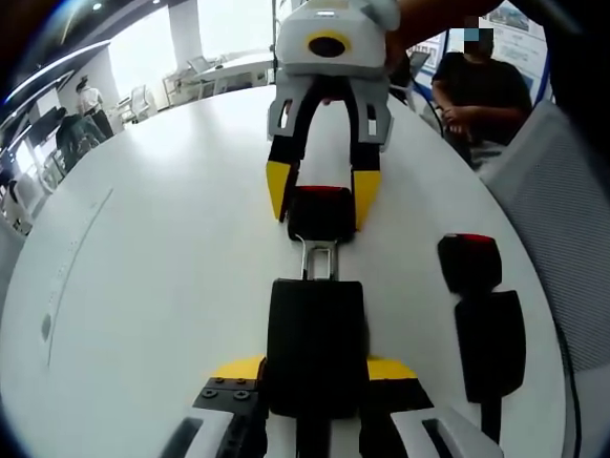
What distance is the spot at (227, 380) from the camera at (metres)? Leave out the unit. 0.074
how much farther is the spot at (433, 90) compared to the spot at (246, 378)
Report lengths in metres. Leave out the unit. 0.786
The spot at (272, 323) vs the spot at (124, 200), which is nearer the lens? spot at (272, 323)
Depth of the spot at (172, 411) from the viewer (metres)? Leave out the unit. 0.091
Is the spot at (425, 292) less than 0.07 m from the camera? Reply YES or NO. NO
